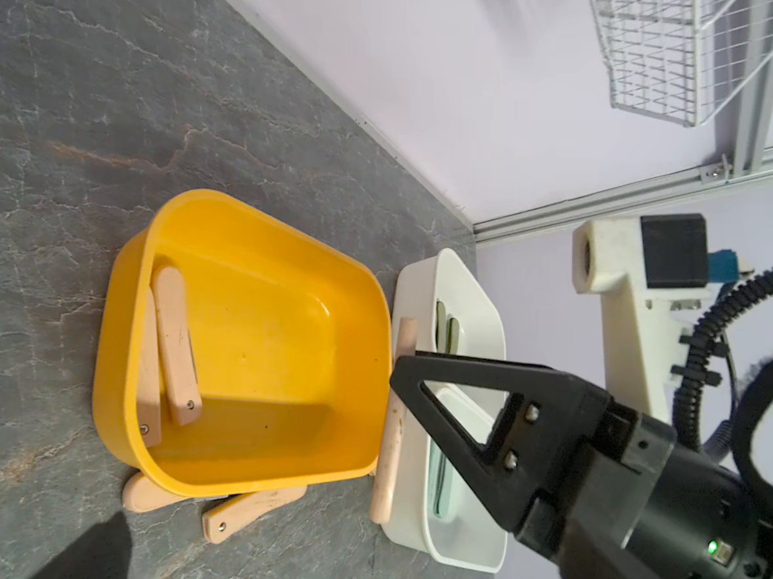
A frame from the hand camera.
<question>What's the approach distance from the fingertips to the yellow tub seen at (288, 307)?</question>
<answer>approx. 0.293 meters</answer>
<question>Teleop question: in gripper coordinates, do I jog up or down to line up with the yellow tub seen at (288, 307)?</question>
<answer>down</answer>
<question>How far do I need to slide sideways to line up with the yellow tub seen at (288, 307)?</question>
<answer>left: 0.038 meters</answer>
